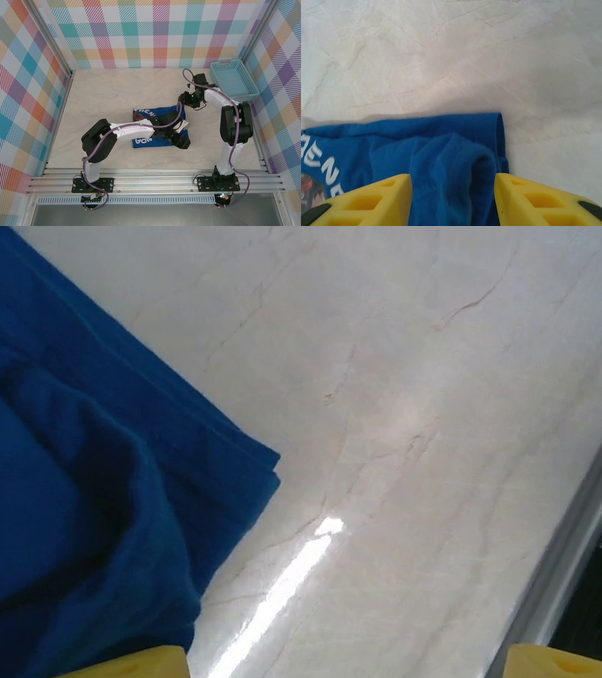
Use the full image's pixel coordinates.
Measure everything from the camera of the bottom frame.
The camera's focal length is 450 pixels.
can u tell if the aluminium rail seen at <600, 523> is left or right of gripper
Answer: right
What distance separates the aluminium rail seen at <600, 523> from the camera? Roughly is fine.
Answer: 26 cm
